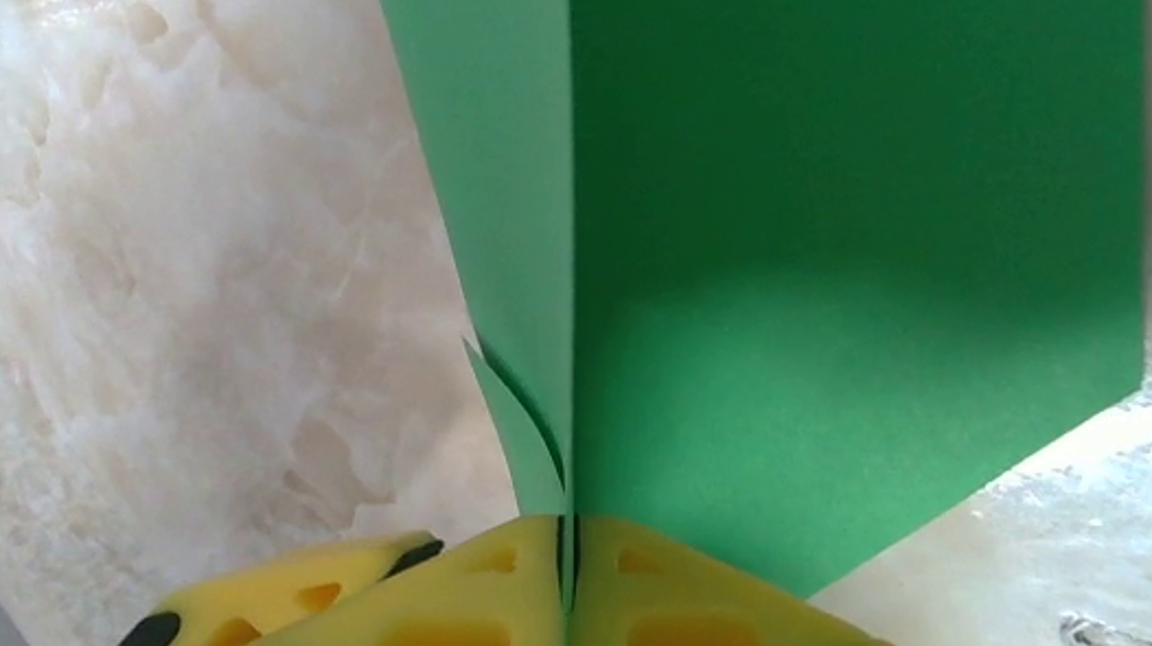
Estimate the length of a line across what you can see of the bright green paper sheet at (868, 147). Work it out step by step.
True size ≈ 9.5 cm
Opposite edges: (425, 147), (1142, 147)
Apparent size = 1142 - 425 = 717 px
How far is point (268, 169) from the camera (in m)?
0.168
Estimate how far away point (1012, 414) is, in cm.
9.8
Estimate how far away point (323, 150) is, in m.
0.155
